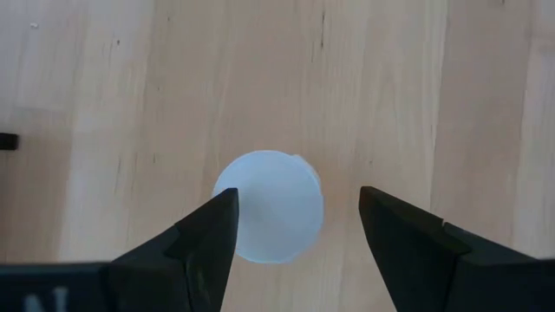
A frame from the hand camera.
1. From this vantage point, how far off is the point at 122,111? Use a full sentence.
From where the picture was taken, the point at 122,111 is about 0.188 m away.
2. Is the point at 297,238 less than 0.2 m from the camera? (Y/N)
Y
